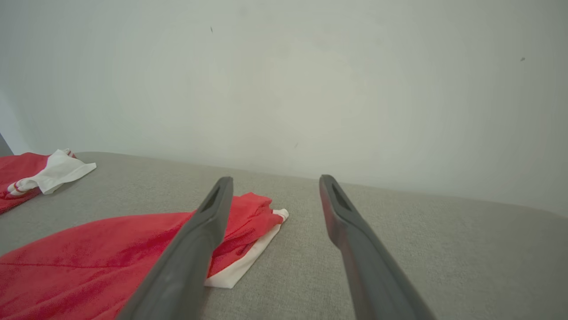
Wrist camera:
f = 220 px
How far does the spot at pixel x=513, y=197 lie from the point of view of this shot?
about 44.1 cm

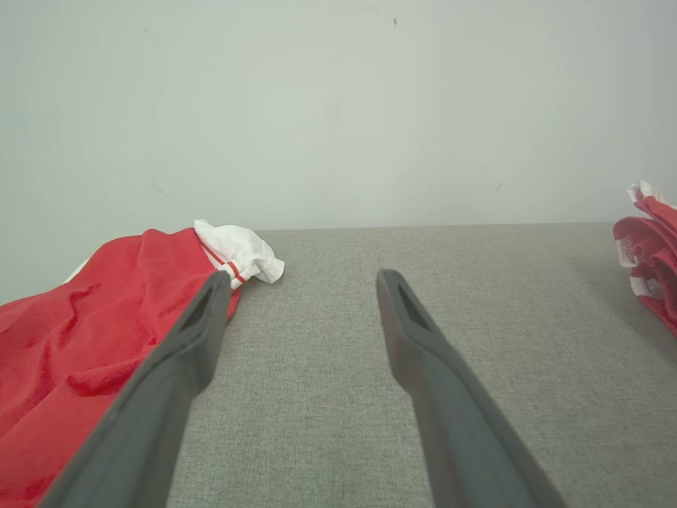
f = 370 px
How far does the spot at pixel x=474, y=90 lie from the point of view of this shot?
about 57.8 cm

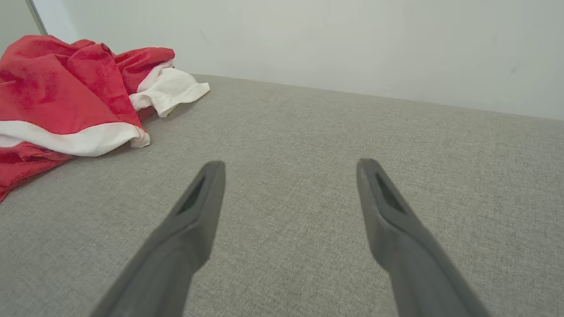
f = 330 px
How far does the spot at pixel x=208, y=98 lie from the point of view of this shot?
about 43.5 cm

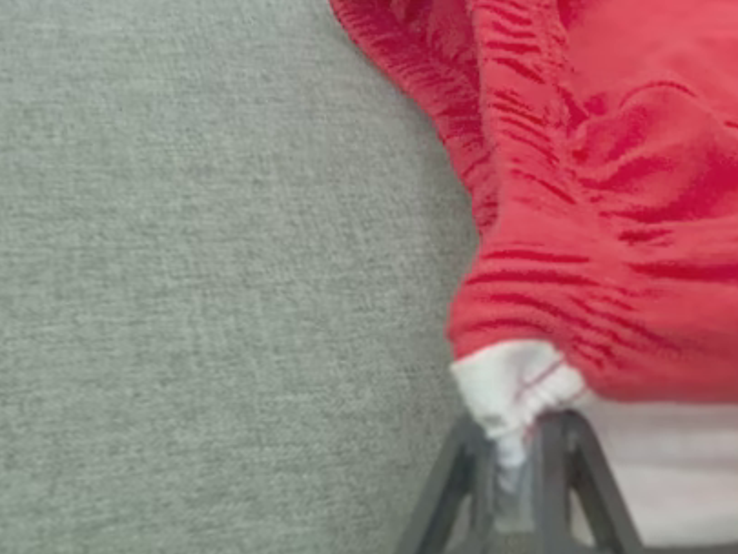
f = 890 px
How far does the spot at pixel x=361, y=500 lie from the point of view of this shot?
about 15.0 cm

